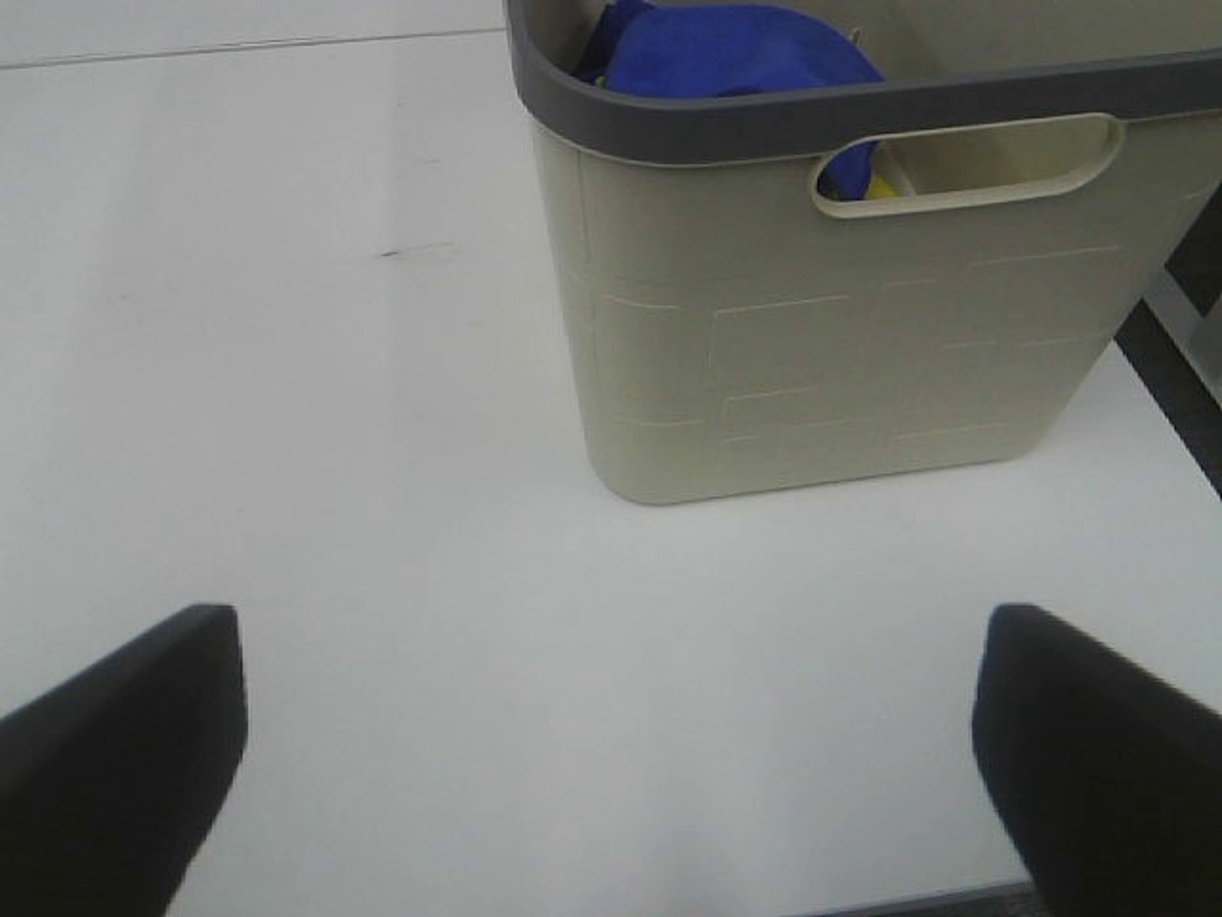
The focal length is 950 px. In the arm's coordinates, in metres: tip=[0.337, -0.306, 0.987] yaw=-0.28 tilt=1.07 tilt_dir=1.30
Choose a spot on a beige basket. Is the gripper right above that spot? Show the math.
Beige basket: at (841, 327)
Spot straight below the gripper: below the image
Offset right in the image ≈ 0.085 m
Offset up in the image ≈ 0.197 m
Image right, in the arm's axes = (cos(yaw), sin(yaw)) = (cos(-0.28), sin(-0.28)) = (0.961, -0.276)
Image up, in the arm's axes = (-sin(yaw), cos(yaw)) = (0.276, 0.961)
Move = offset right × image right + offset up × image up = 0.085 × (0.961, -0.276) + 0.197 × (0.276, 0.961) = (0.136, 0.166) m
Goal = tip + move = (0.337, -0.306) + (0.136, 0.166) = (0.473, -0.140) m
Length of the move = √(0.136² + 0.166²) = 0.215 m
Lined up (within 0.02 m)? 0.215 ≥ 0.02, so no
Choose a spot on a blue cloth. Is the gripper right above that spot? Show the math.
Blue cloth: at (737, 48)
Spot straight below the gripper: below the image
Offset right in the image ≈ 0.070 m
Offset up in the image ≈ 0.414 m
Image right, in the arm's axes = (cos(yaw), sin(yaw)) = (cos(-0.28), sin(-0.28)) = (0.961, -0.276)
Image up, in the arm's axes = (-sin(yaw), cos(yaw)) = (0.276, 0.961)
Move = offset right × image right + offset up × image up = 0.070 × (0.961, -0.276) + 0.414 × (0.276, 0.961) = (0.182, 0.379) m
Goal = tip + move = (0.337, -0.306) + (0.182, 0.379) = (0.519, 0.073) m
Length of the move = √(0.182² + 0.379²) = 0.420 m
Lined up (within 0.02 m)? 0.420 ≥ 0.02, so no
